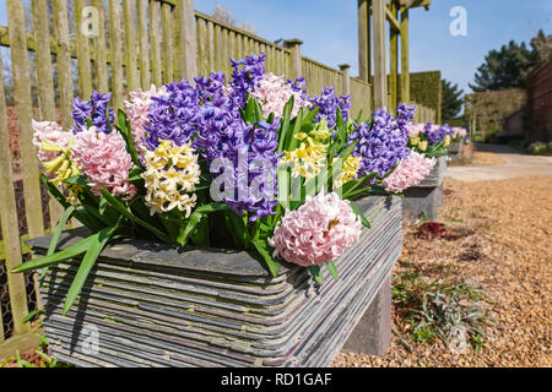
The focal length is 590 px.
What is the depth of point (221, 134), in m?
0.880
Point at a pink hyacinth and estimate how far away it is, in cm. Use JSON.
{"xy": [317, 230], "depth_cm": 84.5}
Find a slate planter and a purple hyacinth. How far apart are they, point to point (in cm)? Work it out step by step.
Slate planter: at (221, 303), depth: about 87.5 cm
Purple hyacinth: at (252, 169), depth: about 83.2 cm
Offset in the image plane: about 20.1 cm
Depth offset = 87.5 - 83.2 = 4.3 cm
Total distance = sqrt(offset in the image plane^2 + depth offset^2) = sqrt(20.1^2 + 4.3^2) = 20.6 cm
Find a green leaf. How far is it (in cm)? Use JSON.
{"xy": [87, 265], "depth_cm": 92.4}
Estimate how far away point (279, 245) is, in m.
0.888
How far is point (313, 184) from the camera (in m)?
1.018
